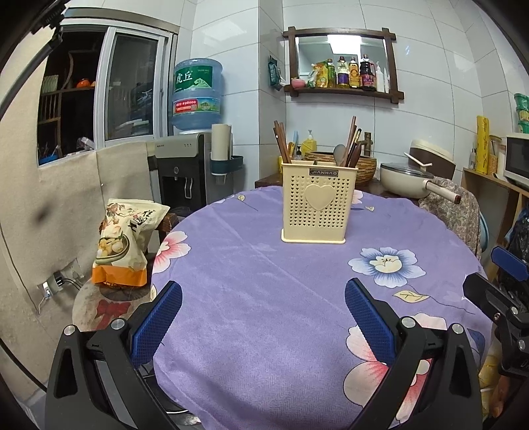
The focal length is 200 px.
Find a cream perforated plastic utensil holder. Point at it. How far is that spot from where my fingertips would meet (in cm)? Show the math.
Where the fingertips would meet: at (264, 275), depth ≈ 13.1 cm
Cream perforated plastic utensil holder: at (319, 202), depth ≈ 36.2 cm
Forward = object depth - fingertip depth = 36.2 - 13.1 = 23.1 cm
Right of the fingertips ≈ 10.1 cm
Down from the fingertips ≈ -7.2 cm
Total distance = √(forward² + right² + down²) = √(23.1² + 10.1² + (-7.2)²) = 26.2 cm
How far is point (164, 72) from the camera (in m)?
0.838
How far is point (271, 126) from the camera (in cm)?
107.2
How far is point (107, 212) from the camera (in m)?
0.470
